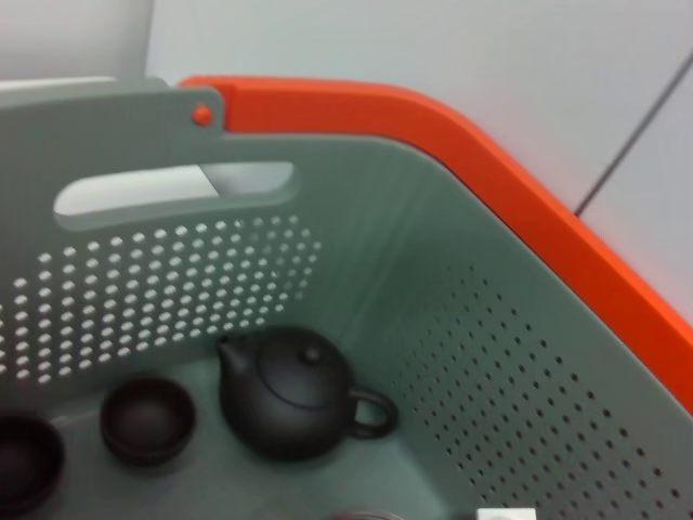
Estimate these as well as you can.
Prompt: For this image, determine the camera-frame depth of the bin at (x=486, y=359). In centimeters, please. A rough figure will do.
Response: 34 centimeters

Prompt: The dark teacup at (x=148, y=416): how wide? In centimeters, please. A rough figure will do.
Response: 5 centimeters

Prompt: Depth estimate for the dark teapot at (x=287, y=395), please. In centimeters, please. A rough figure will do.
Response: 35 centimeters

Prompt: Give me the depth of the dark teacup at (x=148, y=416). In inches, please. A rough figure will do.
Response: 14 inches

